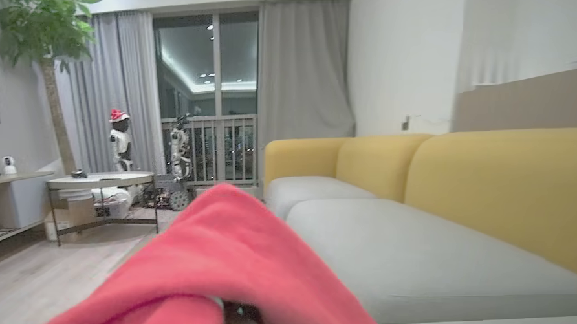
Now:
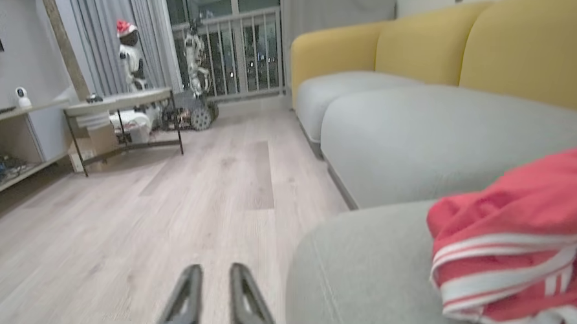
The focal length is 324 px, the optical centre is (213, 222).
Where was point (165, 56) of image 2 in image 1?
[152, 142]
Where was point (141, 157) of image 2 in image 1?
[117, 231]
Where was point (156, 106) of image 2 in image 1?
[138, 185]
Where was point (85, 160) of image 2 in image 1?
[59, 230]
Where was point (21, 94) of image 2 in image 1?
[8, 163]
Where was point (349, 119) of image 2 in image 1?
[307, 224]
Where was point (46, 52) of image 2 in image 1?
[41, 127]
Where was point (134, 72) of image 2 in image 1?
[121, 153]
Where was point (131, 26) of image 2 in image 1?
[124, 114]
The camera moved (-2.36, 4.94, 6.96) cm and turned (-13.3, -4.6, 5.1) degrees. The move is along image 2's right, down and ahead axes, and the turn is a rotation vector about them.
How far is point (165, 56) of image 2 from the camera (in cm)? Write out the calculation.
Match in image 1: (152, 142)
Lens distortion: small
With the camera's turn undone = (152, 142) rotated by (13.3, 4.6, -5.1) degrees = (164, 63)
Parallax in y = 63 - 56 = 7 px, too small to triangulate
Depth ~ 346.8 cm
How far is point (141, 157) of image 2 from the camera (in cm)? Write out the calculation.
Match in image 1: (117, 231)
Lens distortion: small
With the camera's turn undone = (117, 231) rotated by (13.3, 4.6, -5.1) degrees = (141, 163)
Parallax in y = 163 - 157 = 6 px, too small to triangulate
Depth ~ 250.9 cm
